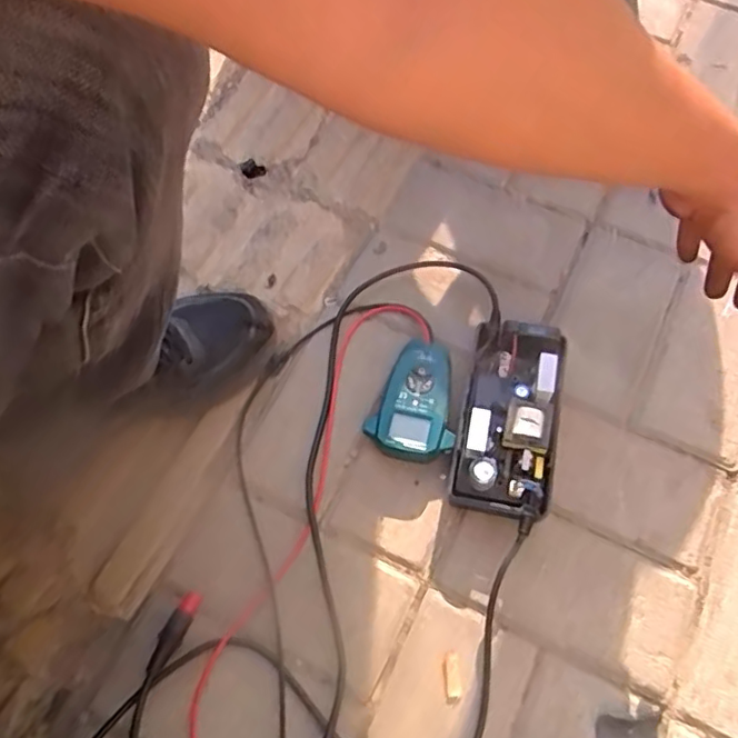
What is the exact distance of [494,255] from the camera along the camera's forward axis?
0.64 metres

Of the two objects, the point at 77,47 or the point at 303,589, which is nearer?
the point at 77,47

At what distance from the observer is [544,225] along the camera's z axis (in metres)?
0.66

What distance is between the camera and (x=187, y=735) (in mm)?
495

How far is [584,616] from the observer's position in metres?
0.52

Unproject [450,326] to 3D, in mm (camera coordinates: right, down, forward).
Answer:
(80, -43, 623)

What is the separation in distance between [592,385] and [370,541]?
0.24 meters

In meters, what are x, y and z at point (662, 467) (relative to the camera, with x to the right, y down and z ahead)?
(0.255, 0.084, 0.557)

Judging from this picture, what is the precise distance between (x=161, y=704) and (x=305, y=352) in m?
0.31

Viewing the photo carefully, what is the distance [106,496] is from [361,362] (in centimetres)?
25.2

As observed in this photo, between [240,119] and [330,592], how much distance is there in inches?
20.69

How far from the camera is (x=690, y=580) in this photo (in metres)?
0.52

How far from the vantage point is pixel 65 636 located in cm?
52.9

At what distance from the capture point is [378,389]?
0.60 m

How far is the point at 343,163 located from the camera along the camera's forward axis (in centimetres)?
70.8

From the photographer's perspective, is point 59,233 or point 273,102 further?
point 273,102

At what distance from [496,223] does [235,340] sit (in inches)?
11.54

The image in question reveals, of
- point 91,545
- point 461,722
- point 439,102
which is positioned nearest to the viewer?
point 439,102

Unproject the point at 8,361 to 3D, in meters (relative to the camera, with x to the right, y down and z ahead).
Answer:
(-0.164, -0.004, 0.296)

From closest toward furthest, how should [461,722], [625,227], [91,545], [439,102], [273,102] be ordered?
1. [439,102]
2. [461,722]
3. [91,545]
4. [625,227]
5. [273,102]

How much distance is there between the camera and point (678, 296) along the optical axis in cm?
62.1

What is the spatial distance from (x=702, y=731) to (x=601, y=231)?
441 mm

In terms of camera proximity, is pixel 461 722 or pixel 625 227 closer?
pixel 461 722
